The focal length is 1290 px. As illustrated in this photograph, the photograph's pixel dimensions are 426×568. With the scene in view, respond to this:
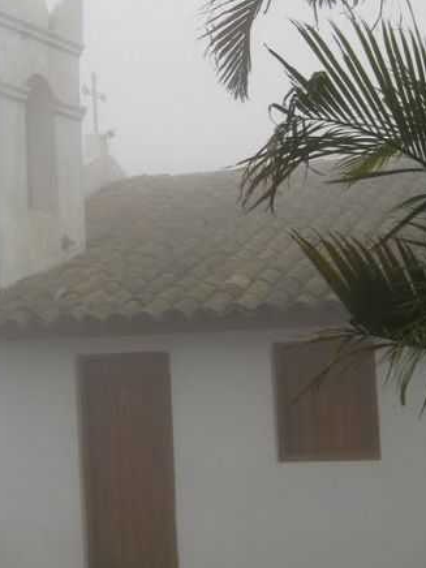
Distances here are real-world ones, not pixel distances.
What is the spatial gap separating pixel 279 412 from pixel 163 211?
427 cm

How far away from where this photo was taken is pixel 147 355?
1209 cm

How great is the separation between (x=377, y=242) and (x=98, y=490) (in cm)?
874

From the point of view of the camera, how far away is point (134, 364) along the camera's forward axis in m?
12.1

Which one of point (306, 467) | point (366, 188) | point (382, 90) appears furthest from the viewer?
point (366, 188)

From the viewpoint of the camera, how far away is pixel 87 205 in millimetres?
16518

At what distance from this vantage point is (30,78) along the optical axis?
46.8 feet

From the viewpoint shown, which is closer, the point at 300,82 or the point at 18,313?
the point at 300,82

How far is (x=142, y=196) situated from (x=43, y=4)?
2843mm

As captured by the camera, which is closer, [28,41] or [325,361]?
[325,361]

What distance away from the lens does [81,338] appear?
12241 millimetres

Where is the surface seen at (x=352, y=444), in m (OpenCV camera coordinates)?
(1.21, 1.40, 11.28)

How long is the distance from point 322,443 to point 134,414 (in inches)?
73.5

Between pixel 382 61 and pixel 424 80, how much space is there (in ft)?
0.44

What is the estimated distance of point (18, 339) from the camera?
40.6ft

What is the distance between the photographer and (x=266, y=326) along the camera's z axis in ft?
36.7

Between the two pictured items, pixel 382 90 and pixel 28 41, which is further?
pixel 28 41

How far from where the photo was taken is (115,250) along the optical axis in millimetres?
13959

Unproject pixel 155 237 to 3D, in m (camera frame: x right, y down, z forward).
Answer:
(-0.62, -0.50, 13.95)

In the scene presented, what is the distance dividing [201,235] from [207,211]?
959 millimetres

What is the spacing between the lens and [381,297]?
3.80 m

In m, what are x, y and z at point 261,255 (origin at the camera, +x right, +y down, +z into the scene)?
(0.46, -0.27, 12.29)

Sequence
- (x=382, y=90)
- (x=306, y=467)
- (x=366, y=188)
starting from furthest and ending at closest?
1. (x=366, y=188)
2. (x=306, y=467)
3. (x=382, y=90)
